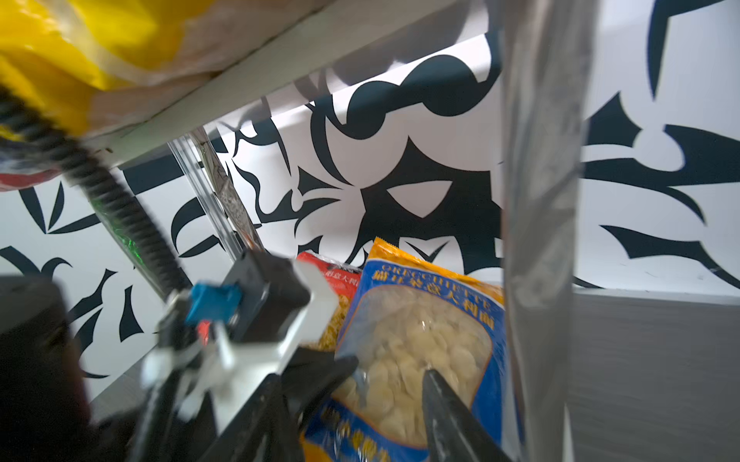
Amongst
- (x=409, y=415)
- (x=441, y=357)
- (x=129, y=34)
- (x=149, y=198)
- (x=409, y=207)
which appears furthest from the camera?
(x=149, y=198)

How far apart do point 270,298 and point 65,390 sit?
0.079 metres

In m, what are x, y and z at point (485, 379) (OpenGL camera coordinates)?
(0.095, -0.101, -0.192)

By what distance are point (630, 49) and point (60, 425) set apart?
1.674 ft

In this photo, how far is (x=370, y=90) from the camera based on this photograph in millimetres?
428

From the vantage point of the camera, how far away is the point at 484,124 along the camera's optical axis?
0.377m

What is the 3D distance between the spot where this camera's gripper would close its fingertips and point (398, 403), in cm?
11.4

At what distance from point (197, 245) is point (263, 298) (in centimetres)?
74.7

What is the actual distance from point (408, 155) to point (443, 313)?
294 mm

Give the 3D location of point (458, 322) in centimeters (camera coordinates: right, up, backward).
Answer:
(8.6, -7.1, -21.9)

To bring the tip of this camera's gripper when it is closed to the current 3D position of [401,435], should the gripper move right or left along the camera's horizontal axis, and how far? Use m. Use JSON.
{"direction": "right", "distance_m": 0.029}

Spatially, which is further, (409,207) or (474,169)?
(409,207)

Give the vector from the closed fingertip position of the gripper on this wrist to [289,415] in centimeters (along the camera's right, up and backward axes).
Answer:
(-3.6, -3.8, -4.0)

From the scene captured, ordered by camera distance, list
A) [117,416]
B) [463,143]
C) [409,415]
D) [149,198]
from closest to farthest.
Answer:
[117,416]
[409,415]
[463,143]
[149,198]

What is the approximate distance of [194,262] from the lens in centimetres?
72.2

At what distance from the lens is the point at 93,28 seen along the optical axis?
6.9 centimetres

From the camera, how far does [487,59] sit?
0.340 meters

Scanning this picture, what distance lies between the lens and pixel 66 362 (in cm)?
9.6

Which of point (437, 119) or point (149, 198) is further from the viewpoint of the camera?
point (149, 198)

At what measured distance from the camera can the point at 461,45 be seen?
13.62 inches

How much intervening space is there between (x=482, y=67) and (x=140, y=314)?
0.830 meters

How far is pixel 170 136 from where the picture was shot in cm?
17.4

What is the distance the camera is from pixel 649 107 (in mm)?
292

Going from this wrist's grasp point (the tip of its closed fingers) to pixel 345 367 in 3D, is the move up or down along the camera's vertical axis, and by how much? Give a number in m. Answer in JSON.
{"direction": "down", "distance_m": 0.041}

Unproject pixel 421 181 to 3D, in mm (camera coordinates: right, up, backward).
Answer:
(114, 87, -460)

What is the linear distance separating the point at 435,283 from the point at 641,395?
236 millimetres

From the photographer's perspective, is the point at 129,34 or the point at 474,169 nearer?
the point at 129,34
